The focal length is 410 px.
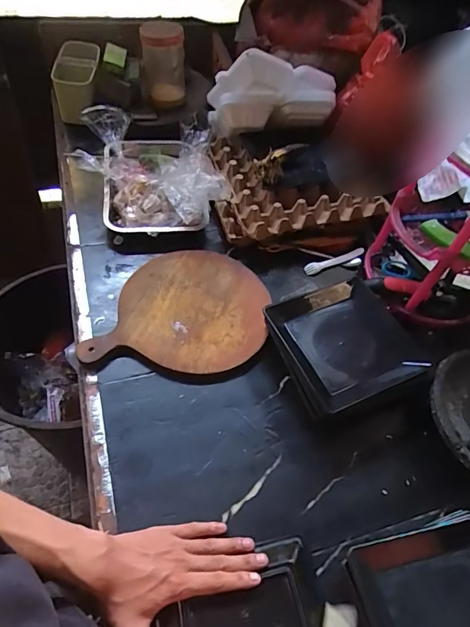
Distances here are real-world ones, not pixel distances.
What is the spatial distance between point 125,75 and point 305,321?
0.702m

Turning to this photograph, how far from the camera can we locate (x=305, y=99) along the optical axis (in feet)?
2.889

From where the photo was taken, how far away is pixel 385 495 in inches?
22.23

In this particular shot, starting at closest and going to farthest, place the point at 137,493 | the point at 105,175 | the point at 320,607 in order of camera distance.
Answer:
the point at 320,607
the point at 137,493
the point at 105,175

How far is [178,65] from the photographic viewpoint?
930 mm

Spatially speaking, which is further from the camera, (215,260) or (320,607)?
(215,260)

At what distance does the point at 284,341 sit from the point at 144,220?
14.03 inches

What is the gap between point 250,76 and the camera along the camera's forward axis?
821 mm

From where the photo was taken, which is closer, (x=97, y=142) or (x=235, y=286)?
(x=235, y=286)

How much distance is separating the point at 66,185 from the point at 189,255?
34.1cm

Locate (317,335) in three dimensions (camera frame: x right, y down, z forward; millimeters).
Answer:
(131, 35, 653)

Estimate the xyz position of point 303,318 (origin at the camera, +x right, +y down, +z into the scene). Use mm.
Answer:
(111, 8, 664)

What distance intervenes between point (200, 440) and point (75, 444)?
0.902m

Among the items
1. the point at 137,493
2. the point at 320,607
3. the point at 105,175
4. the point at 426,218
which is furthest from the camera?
the point at 105,175

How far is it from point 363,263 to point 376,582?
536 millimetres

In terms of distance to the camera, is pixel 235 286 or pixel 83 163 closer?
pixel 235 286

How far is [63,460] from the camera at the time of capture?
51.35 inches

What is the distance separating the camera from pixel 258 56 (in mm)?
810

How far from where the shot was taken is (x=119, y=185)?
2.747 ft

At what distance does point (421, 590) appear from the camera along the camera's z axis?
0.481 meters

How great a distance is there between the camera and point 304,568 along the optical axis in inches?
19.47

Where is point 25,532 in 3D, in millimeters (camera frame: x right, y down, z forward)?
(-207, 216, 395)

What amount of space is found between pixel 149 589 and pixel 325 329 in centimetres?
42.8
